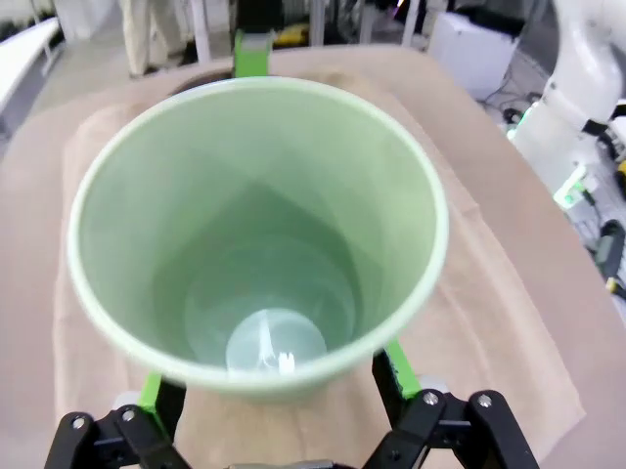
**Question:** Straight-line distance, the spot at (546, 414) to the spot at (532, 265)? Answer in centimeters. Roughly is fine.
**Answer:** 13 cm.

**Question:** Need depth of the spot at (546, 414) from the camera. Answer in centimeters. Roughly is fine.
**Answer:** 19 cm.

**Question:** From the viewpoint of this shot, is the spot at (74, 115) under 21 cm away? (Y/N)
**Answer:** N.

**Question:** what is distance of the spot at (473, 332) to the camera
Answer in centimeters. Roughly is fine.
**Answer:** 21 cm.

